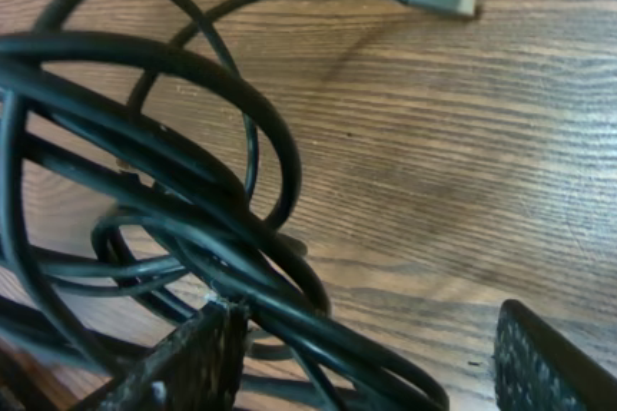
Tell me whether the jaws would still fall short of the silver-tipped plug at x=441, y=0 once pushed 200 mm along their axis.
No.
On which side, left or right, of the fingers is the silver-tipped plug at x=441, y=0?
It's right for the silver-tipped plug at x=441, y=0.
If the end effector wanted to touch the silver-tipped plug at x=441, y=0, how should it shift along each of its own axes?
It's 28 mm right, 47 mm up and 140 mm forward.
